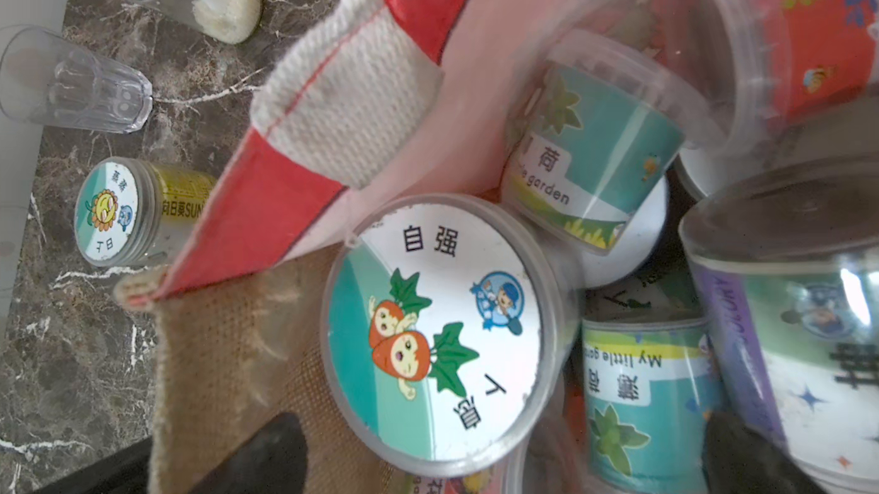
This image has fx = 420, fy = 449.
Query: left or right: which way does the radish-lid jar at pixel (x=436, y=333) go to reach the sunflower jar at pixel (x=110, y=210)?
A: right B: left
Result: B
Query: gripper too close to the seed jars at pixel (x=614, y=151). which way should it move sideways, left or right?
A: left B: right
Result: A
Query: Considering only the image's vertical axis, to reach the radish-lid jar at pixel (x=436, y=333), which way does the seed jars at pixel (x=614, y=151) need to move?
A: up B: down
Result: B
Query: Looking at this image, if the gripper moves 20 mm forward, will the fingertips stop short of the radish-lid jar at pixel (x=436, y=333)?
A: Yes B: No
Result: A
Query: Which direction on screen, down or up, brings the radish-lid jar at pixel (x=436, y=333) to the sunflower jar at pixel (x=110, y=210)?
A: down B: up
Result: B
